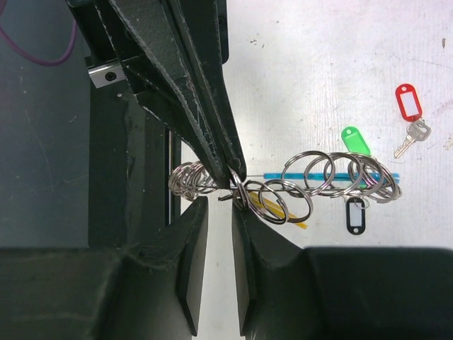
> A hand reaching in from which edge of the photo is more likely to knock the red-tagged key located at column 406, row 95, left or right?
Right.
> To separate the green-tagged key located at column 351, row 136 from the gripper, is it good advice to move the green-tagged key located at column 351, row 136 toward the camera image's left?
No.
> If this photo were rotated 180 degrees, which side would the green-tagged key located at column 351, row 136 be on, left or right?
Left.
